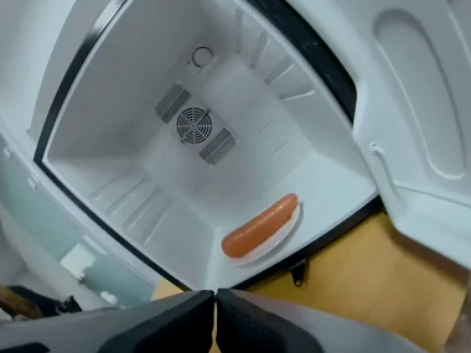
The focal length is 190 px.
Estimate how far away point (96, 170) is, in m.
0.337
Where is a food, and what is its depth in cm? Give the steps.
Position in the image: (264, 226)
Endpoints: (224, 253), (298, 202)
Apparent size = sqrt((298 - 224)**2 + (253 - 202)**2) = 90 px
Real size ~ 16.7 cm
Depth = focal length * real size / apparent size = 190 * 16.7 / 90 = 35.3 cm
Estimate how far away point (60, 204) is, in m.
1.070
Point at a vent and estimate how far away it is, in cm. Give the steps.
Position in the image: (223, 140)
Endpoints: (205, 160), (229, 135)
Apparent size = sqrt((229 - 205)**2 + (160 - 135)**2) = 35 px
Real size ~ 8.2 cm
Depth = focal length * real size / apparent size = 190 * 8.2 / 35 = 44.5 cm
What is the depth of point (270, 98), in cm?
36.6
